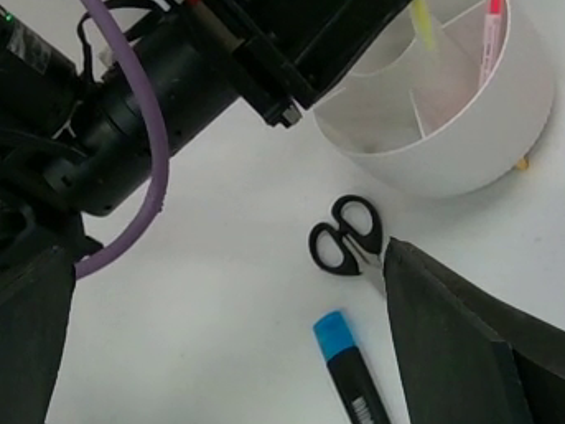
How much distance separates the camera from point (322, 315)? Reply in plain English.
About 50.5 centimeters from the camera.
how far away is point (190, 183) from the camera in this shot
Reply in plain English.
It's 68.8 centimeters away.
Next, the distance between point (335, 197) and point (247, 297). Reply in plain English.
Around 11.5 centimeters, point to point.
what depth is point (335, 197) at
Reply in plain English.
Roughly 54.3 centimeters.
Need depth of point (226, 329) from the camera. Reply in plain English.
Close to 56.7 centimeters.
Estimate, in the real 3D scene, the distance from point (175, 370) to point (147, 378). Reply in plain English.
Roughly 3.8 centimeters in a straight line.
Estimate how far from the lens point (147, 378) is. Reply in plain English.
Close to 61.0 centimeters.
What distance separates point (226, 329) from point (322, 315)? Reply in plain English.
Roughly 10.3 centimeters.
